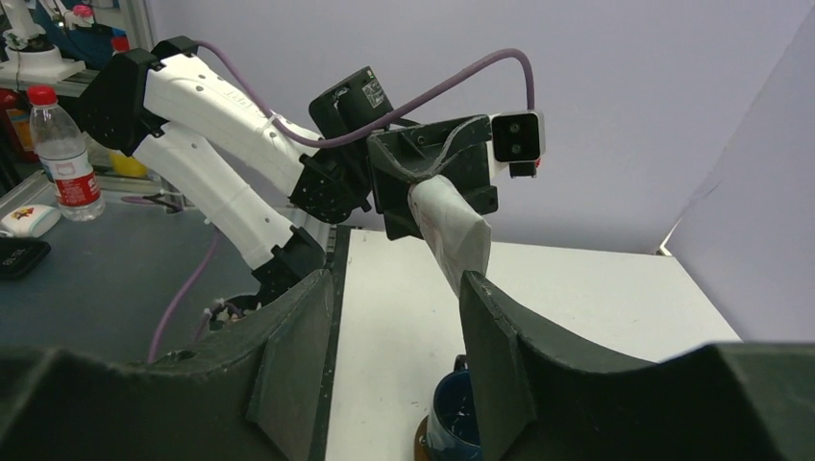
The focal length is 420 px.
Input: In a straight line, how far is the dark mug at (451,437) from the fingertips (inches)? Answer in JSON.
Output: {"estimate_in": 12.7}
